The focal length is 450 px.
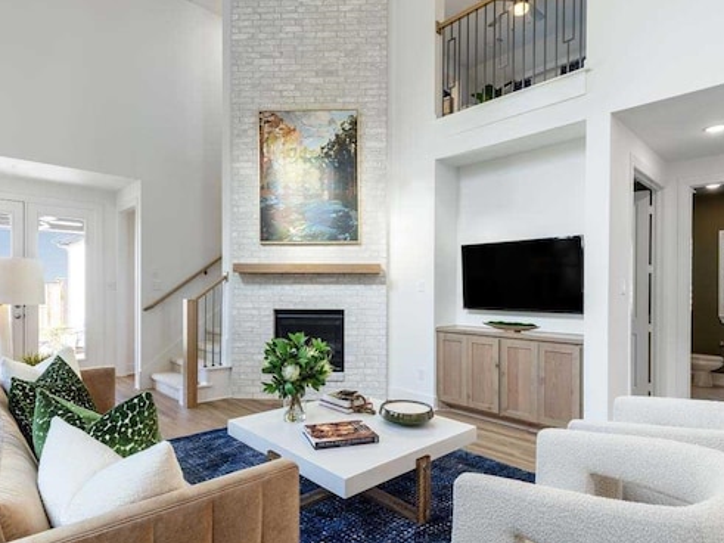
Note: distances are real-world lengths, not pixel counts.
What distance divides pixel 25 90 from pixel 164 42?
177cm

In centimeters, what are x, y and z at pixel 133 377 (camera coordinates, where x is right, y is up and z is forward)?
(-299, -138, 563)

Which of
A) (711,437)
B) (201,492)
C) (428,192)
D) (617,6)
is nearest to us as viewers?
(201,492)

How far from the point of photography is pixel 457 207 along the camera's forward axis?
4845 mm

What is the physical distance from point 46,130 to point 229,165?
6.05 feet

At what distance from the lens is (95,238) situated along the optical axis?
219 inches

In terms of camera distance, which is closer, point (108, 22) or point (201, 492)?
point (201, 492)

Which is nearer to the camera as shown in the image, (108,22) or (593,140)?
(593,140)

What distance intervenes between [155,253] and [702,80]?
535 centimetres

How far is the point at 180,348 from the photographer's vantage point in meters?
5.57

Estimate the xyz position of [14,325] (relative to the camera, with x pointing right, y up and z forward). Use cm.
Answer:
(-397, -62, 487)

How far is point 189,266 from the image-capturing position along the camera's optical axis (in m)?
5.73

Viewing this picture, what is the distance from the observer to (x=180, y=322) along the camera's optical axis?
5.62 metres

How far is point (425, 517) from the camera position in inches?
86.3

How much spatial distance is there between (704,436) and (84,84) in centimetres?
586

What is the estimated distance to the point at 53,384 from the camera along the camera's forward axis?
1.85 meters

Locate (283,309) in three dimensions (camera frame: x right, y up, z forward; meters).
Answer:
(-0.87, -0.42, 4.89)

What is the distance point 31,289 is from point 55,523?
6.20ft

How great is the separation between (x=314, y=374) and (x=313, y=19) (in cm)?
419

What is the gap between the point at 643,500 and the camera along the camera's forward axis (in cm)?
158

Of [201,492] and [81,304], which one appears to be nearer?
[201,492]

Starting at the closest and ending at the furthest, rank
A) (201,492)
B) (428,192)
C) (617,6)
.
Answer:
(201,492)
(617,6)
(428,192)

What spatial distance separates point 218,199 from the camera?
607 centimetres
